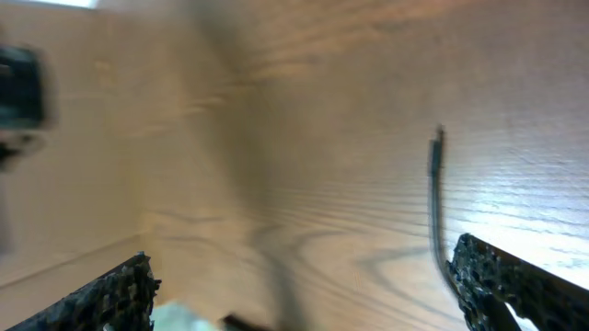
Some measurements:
camera to the spot at (356, 112) distance pls
Tell me briefly.
Somewhere near 0.279 meters.
distance from the spot at (191, 89) to the spot at (300, 18)? Tell me briefly.
That's roughly 0.251 meters.
Work out how far the spot at (29, 181) is from the camera's viewpoint. Tell me briefly.
About 0.669 meters from the camera.
Tell me how far into the scene the spot at (191, 89) sits, measured from the camera. Tell me briefly.
The depth is 0.482 meters.
How far away does the spot at (427, 184) sit from the point where this was shot? Tell me briefly.
0.247 meters or so.
camera to the spot at (261, 260) distance pls
Tell me briefly.
Maybe 0.449 meters.
